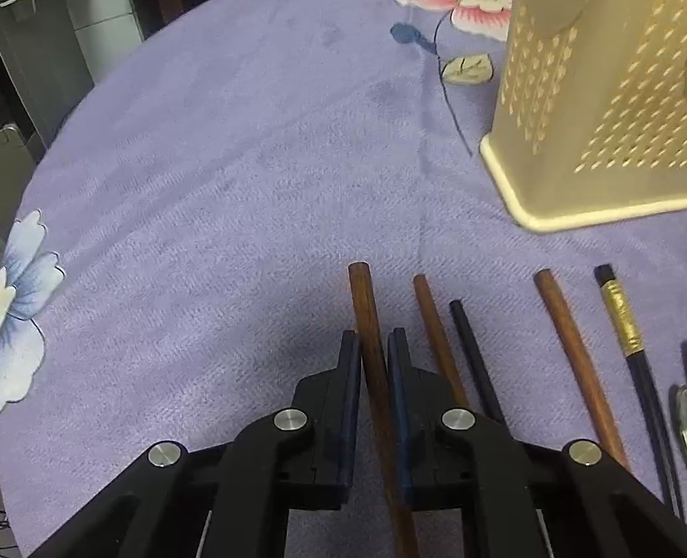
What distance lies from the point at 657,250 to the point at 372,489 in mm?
164

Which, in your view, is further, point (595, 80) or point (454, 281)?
point (454, 281)

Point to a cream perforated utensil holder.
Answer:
[640,44]

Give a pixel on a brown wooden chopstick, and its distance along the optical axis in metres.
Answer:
(367, 311), 0.144 metres

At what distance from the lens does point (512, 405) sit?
128mm

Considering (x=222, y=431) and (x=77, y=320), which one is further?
(x=77, y=320)

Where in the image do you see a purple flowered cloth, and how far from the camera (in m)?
(240, 164), 0.188 m

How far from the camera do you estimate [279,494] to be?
6.5 cm

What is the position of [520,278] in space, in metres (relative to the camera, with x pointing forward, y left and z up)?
(0.151, -0.069, -0.001)

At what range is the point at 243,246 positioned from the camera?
164 mm

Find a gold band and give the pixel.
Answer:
(624, 324)

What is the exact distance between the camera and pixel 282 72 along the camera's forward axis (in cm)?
22.8

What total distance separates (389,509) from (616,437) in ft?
0.272

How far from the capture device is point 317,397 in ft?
0.304

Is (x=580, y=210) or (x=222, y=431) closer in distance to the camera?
(x=222, y=431)

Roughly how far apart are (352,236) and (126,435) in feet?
0.388

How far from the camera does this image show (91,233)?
17.3cm

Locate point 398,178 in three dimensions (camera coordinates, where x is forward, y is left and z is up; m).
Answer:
(0.179, -0.025, 0.045)

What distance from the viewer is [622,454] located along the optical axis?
0.363ft

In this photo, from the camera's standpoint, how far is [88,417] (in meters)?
0.130

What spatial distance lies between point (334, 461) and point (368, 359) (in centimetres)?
5.9
